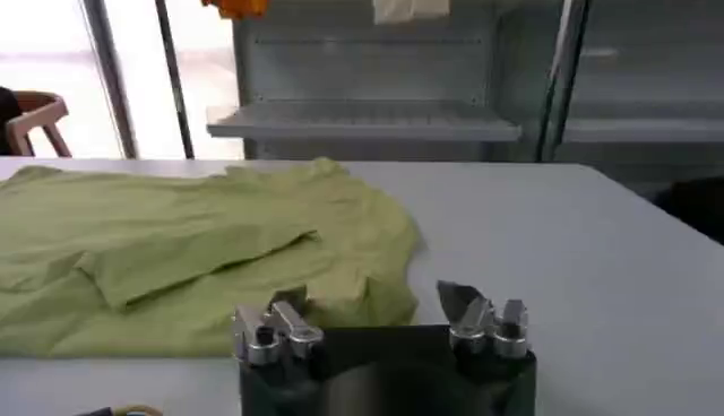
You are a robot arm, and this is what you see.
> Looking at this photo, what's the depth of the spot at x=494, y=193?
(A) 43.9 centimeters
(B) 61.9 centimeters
A
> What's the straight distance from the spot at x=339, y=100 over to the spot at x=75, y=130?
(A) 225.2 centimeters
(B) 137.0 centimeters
B
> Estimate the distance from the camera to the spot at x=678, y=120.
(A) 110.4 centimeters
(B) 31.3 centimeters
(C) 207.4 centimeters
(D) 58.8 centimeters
A
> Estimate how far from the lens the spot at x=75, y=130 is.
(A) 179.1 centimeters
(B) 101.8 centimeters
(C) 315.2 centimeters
A
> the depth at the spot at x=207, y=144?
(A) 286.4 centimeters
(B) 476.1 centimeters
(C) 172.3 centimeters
C
